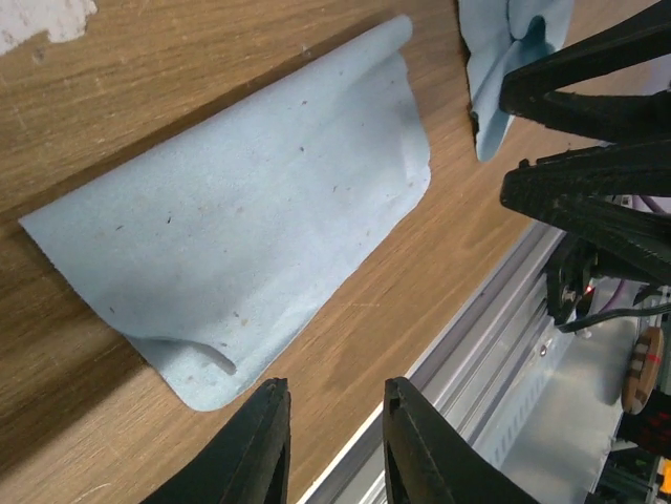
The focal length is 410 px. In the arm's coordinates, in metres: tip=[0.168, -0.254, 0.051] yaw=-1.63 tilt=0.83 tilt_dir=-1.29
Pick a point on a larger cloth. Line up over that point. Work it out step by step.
Larger cloth: pixel (208, 247)
Spot straight below the gripper: (235, 351)
Offset right in the image ≈ -0.007 m
Offset up in the image ≈ 0.033 m
Image right, in the arm's axes = (cos(yaw), sin(yaw)) = (cos(-1.63), sin(-1.63)) = (-0.059, -0.998)
Image up, in the arm's axes = (-sin(yaw), cos(yaw)) = (0.998, -0.059)
Move = offset right * image right + offset up * image up = -0.007 * (-0.059, -0.998) + 0.033 * (0.998, -0.059) = (0.033, 0.005) m
Target = tip + move = (0.168, -0.254) + (0.033, 0.005) = (0.201, -0.249) m
Length of the move = sqrt(0.033^2 + 0.005^2) = 0.033 m
Already lined up (within 0.02 m)? 0.033 >= 0.02, so no
